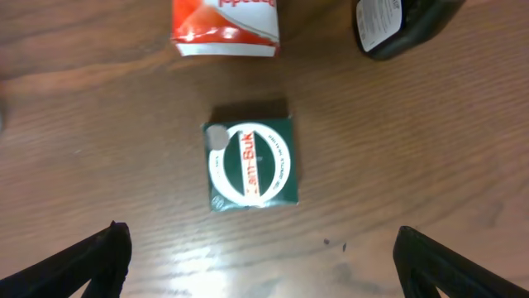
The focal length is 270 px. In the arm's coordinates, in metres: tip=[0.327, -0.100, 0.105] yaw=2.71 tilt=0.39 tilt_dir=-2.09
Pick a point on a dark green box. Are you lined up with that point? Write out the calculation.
Dark green box: pixel (250, 158)
Where the gripper would land: (257, 193)
Offset right in the image ~ -0.005 m
Offset up in the image ~ 0.024 m
Image right, in the arm's axes = (cos(yaw), sin(yaw)) = (cos(2.71), sin(2.71)) = (-0.908, 0.418)
Image up, in the arm's axes = (-sin(yaw), cos(yaw)) = (-0.418, -0.908)
Move = offset right * image right + offset up * image up = -0.005 * (-0.908, 0.418) + 0.024 * (-0.418, -0.908) = (-0.005, -0.024) m
Goal = tip + move = (0.327, -0.100) + (-0.005, -0.024) = (0.322, -0.124) m
Length of the move = sqrt((-0.005)**2 + (-0.024)**2) = 0.025 m
Lined up (within 0.02 m)? 0.025 >= 0.02, so no
